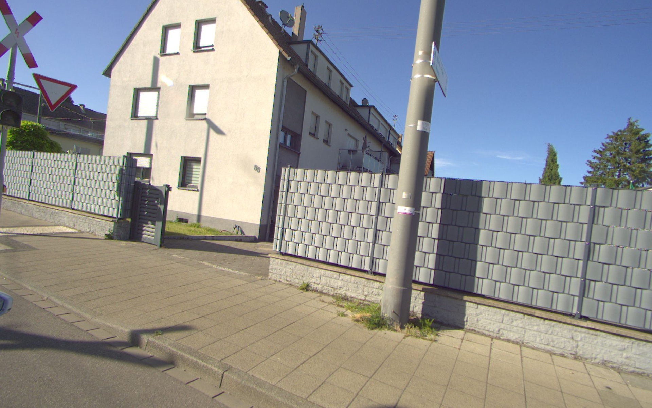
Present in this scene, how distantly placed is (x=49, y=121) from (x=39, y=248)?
163ft

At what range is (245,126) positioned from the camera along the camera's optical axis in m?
13.1

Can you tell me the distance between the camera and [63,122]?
4508 centimetres

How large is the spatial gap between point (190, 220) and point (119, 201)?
6.18 metres

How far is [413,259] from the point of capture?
4.13 metres

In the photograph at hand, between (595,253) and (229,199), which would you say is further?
(229,199)

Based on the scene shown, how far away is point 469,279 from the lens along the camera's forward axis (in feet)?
14.2

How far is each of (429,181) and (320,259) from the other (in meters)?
2.05

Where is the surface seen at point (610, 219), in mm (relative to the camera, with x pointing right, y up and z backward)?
(3136, -70, -3717)

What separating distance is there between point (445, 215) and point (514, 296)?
1.24m

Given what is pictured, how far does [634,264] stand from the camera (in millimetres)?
3589

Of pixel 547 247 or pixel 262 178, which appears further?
pixel 262 178

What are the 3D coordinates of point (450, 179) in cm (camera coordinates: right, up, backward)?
(164, 43, -449)

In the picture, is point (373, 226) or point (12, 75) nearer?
point (373, 226)

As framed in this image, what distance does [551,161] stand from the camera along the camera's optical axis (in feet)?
57.1

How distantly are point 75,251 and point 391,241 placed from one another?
6.19 meters

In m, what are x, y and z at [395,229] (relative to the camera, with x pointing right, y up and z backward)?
(0.85, -0.19, -4.22)

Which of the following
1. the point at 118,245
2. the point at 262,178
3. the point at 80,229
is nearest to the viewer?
the point at 118,245

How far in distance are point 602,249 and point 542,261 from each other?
59cm

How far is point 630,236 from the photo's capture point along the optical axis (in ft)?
11.8

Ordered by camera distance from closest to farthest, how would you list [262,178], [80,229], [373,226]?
[373,226], [80,229], [262,178]

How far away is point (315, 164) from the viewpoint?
644 inches

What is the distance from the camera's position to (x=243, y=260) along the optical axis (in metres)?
7.36
